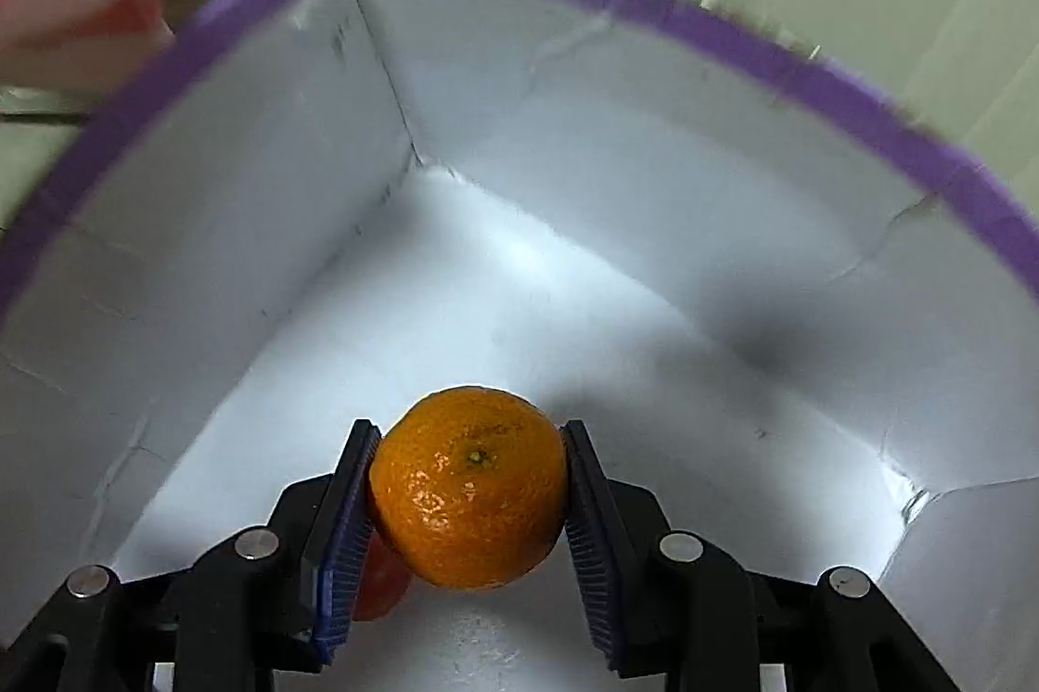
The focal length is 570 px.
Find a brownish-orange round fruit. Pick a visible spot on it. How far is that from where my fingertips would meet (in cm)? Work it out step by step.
Where the fingertips would meet: at (469, 455), depth ≈ 12.9 cm
Brownish-orange round fruit: at (470, 470), depth ≈ 9.5 cm
Forward = object depth − fingertip depth = 9.5 − 12.9 = -3.4 cm
Right of the fingertips ≈ 0.0 cm
Down from the fingertips ≈ -0.7 cm
Total distance = √(forward² + right² + down²) = √((-3.4)² + 0.0² + (-0.7)²) = 3.5 cm
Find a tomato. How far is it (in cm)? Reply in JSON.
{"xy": [382, 580], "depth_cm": 15.2}
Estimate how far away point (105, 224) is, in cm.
12.6
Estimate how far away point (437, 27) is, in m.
0.14
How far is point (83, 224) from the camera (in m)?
0.12
